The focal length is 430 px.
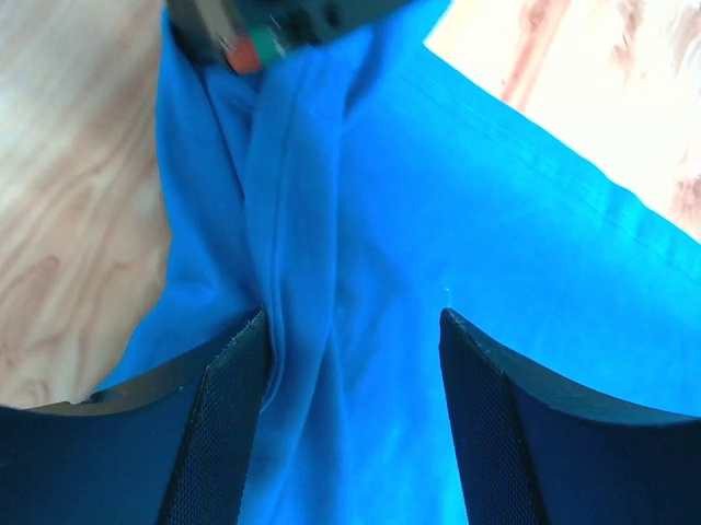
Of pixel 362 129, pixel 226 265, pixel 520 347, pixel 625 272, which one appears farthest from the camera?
pixel 625 272

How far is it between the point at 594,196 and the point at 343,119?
0.135 meters

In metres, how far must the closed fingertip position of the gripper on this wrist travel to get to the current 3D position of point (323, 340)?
0.014

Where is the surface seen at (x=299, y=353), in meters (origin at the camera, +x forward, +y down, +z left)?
(0.152, 0.031, 0.021)

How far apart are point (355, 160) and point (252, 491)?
0.125 m

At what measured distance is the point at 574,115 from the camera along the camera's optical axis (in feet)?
0.695

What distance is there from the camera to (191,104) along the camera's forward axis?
0.142 metres

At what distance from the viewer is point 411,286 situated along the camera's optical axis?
0.173 meters

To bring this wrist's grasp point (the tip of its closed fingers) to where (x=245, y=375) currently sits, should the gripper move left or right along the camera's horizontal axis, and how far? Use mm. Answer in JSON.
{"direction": "left", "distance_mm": 30}

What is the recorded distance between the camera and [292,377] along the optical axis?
0.152 m

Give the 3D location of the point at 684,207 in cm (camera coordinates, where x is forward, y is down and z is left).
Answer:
(24.1, -3.3, -18.6)

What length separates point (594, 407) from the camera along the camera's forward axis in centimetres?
7.1

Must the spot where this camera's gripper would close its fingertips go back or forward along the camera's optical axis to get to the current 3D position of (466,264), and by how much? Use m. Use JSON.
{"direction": "forward", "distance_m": 0.035}

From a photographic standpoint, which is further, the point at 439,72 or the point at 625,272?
the point at 625,272

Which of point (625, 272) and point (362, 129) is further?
point (625, 272)

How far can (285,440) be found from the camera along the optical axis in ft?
0.491

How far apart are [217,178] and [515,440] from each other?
119 mm

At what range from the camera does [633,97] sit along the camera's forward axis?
0.228 m

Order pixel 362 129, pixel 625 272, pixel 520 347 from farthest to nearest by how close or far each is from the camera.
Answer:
pixel 625 272
pixel 520 347
pixel 362 129

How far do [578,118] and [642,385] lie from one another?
0.467ft

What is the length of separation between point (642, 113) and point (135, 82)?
247mm

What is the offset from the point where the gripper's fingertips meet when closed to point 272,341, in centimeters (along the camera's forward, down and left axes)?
(0.1, 0.6, 2.9)

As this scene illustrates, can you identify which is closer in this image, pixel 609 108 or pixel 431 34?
pixel 431 34

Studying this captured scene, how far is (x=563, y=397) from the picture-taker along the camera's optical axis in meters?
0.076

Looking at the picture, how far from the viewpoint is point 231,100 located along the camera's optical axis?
0.148 meters

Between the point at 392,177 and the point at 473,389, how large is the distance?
9.3 centimetres

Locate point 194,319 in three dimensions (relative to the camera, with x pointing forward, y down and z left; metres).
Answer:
(0.140, 0.018, 0.054)
